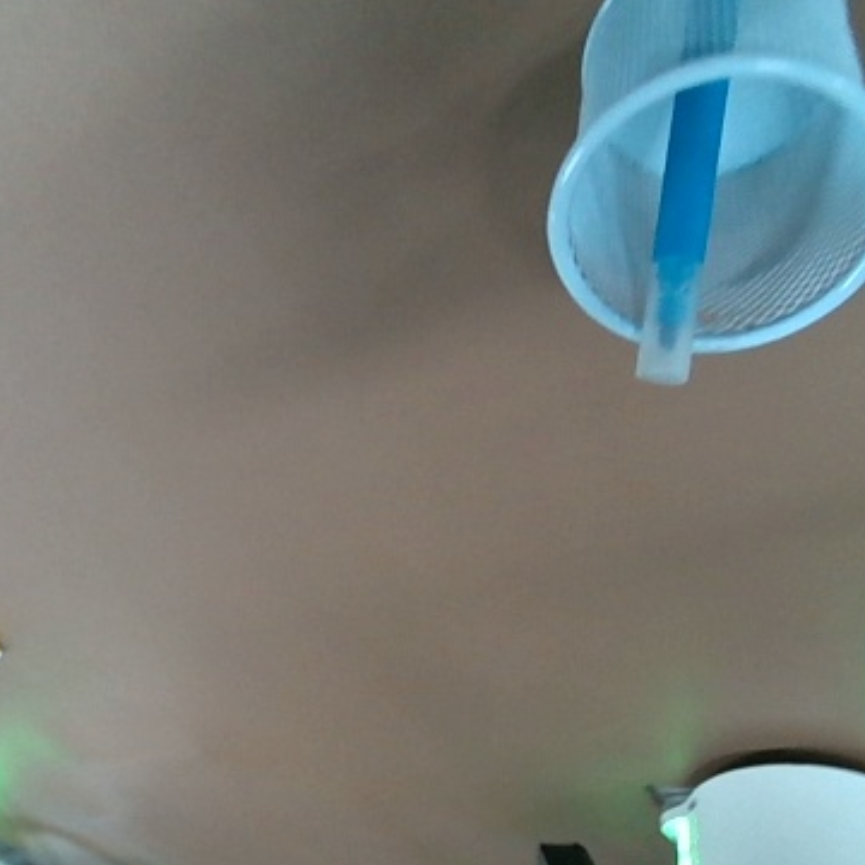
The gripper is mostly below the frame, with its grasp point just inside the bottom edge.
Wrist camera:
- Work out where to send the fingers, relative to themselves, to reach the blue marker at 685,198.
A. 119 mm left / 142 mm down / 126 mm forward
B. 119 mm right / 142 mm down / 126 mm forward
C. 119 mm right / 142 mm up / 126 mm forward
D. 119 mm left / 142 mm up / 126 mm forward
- C. 119 mm right / 142 mm up / 126 mm forward
